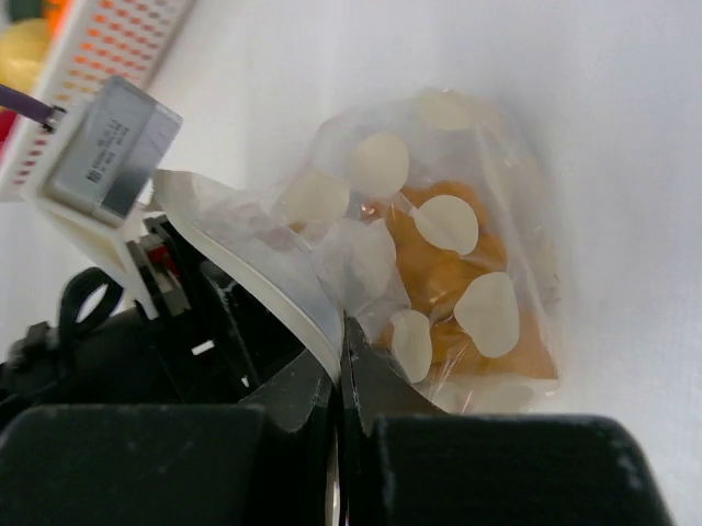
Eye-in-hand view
Relative to the camera, the spot at pixel (x=302, y=164) sits at a depth of 285 millimeters.
In this image, the depth of the spot at pixel (x=269, y=66) is roughly 299 millimeters.
The camera is separated from the spot at pixel (x=576, y=317) by 206 millimeters.
The actual distance between the spot at pixel (x=648, y=161) and the spot at pixel (x=52, y=160) is close to 234 millimeters.
Relative to the camera, the spot at pixel (x=163, y=370) sits at a depth of 157 millimeters.
Relative to the camera, the spot at pixel (x=648, y=161) sits at a depth of 193 millimeters.
